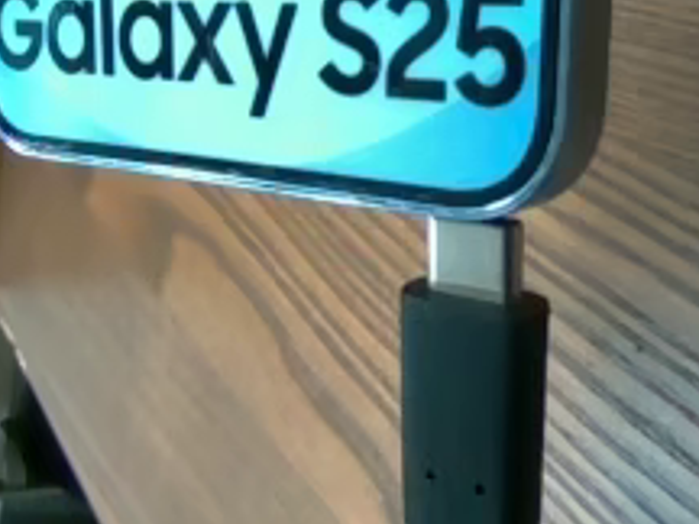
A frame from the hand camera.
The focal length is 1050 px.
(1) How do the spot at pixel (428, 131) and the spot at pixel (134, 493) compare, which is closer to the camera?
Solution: Between the spot at pixel (134, 493) and the spot at pixel (428, 131), the nearer to the camera turns out to be the spot at pixel (428, 131).
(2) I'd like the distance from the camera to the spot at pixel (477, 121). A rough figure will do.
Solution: The distance from the camera to the spot at pixel (477, 121) is 8 cm.
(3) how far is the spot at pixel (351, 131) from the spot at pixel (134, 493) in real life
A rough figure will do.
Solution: A string stretched from the spot at pixel (134, 493) to the spot at pixel (351, 131) would measure 45 cm.
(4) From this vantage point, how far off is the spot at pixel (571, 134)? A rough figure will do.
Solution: The depth of the spot at pixel (571, 134) is 7 cm.
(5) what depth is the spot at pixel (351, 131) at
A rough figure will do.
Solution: The camera's distance to the spot at pixel (351, 131) comes out to 8 cm.
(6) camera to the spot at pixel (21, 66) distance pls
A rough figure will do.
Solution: The z-distance from the camera to the spot at pixel (21, 66) is 11 cm.
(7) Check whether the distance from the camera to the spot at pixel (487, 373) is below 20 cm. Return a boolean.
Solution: true
